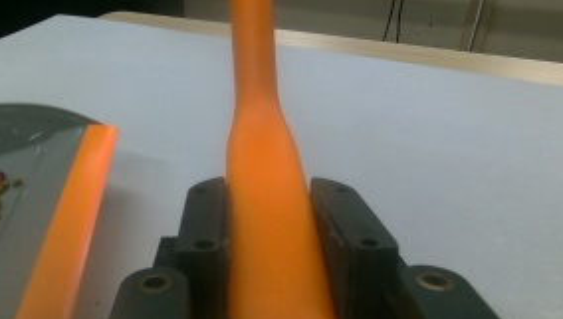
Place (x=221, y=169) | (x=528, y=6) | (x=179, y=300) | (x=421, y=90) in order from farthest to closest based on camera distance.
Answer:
(x=528, y=6)
(x=421, y=90)
(x=221, y=169)
(x=179, y=300)

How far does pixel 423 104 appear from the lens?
0.338m

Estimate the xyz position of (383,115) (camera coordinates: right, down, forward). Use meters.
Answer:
(0.072, -0.031, 0.325)

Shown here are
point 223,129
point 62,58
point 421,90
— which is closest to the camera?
point 223,129

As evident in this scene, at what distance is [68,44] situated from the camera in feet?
1.541

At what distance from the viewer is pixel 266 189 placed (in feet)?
0.348

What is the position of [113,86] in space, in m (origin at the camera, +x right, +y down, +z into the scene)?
(-0.152, -0.067, 0.379)

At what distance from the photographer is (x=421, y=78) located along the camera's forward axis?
0.374 meters

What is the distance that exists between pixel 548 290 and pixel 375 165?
4.33 inches

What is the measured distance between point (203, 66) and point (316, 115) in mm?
141

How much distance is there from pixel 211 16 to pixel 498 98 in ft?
4.471

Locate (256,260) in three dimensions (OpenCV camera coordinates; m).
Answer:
(-0.005, 0.020, 0.086)

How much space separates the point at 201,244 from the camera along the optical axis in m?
0.077

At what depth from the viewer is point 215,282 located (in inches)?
2.95

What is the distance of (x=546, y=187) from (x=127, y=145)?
10.17 inches

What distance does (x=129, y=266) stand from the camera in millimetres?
203

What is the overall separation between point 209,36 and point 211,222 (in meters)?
0.421

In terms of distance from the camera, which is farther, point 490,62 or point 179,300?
point 490,62

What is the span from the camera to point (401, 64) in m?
0.397

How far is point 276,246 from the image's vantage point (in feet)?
0.290

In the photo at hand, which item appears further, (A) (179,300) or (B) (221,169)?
(B) (221,169)

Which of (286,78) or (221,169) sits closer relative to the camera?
(221,169)
